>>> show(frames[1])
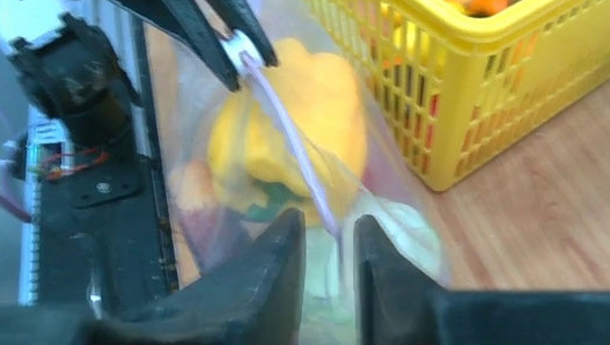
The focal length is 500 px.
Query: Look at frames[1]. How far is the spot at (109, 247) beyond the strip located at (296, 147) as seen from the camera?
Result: 334 mm.
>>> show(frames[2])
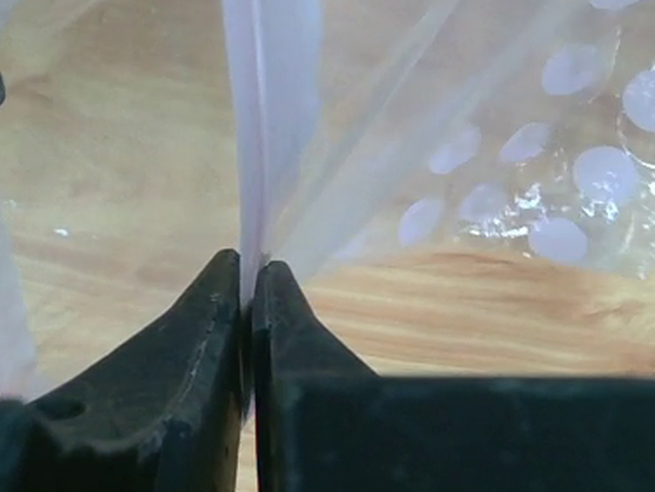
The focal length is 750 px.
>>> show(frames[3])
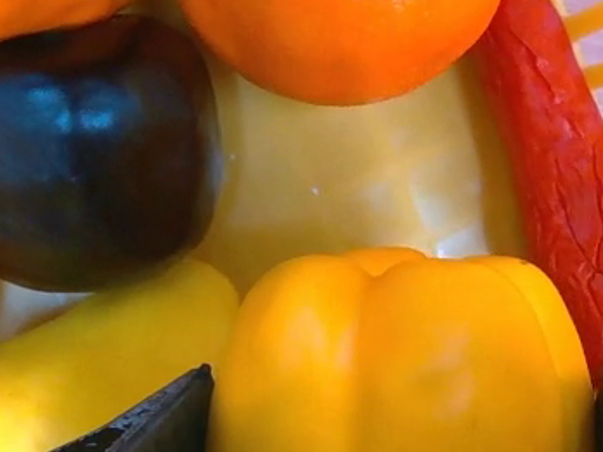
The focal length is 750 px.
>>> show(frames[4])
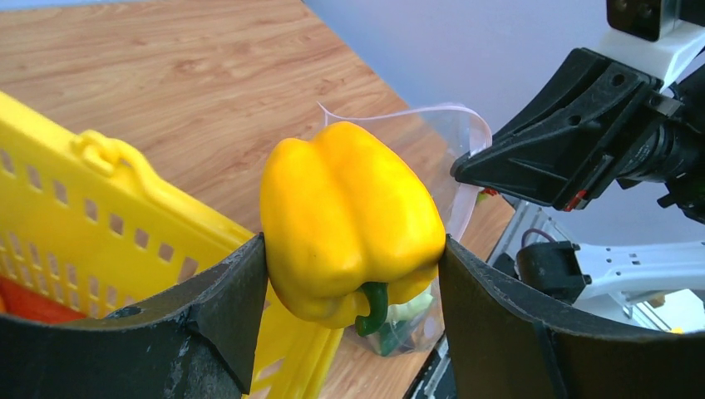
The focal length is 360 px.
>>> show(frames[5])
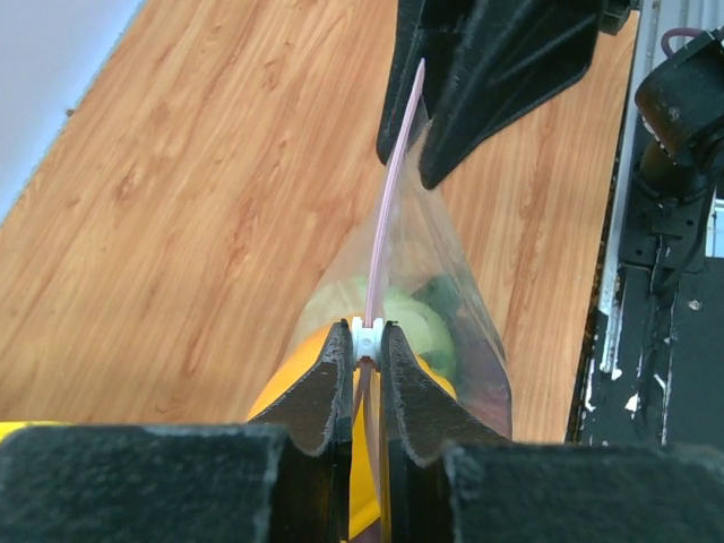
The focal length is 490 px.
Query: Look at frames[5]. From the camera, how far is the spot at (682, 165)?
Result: 392 mm.
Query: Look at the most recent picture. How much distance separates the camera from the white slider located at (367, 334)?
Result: 133 mm.
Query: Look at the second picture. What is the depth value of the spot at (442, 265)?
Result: 383 mm.
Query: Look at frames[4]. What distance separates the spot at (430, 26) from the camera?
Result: 736 mm.
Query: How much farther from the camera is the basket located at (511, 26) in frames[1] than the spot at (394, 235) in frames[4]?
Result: 168 mm.
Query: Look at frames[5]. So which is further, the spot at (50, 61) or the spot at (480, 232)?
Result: The spot at (50, 61).
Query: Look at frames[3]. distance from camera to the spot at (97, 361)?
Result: 174 mm.
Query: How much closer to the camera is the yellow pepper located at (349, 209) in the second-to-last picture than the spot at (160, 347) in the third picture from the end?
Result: 50 mm.
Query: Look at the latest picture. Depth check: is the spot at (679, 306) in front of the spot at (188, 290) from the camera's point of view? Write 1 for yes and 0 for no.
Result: 1
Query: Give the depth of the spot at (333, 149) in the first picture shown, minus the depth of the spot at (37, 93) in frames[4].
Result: -242 mm.
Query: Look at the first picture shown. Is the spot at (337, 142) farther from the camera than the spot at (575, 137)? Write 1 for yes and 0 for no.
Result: 0
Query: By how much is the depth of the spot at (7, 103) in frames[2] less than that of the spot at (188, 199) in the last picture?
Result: 258 mm.
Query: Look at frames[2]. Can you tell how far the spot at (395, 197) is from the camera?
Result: 369 mm.
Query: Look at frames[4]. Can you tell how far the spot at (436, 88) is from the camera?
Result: 794 mm.
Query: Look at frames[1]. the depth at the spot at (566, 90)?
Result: 488 mm.
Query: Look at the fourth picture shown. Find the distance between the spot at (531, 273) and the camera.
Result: 473 mm.
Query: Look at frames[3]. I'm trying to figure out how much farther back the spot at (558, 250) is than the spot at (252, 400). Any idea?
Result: 69 mm.
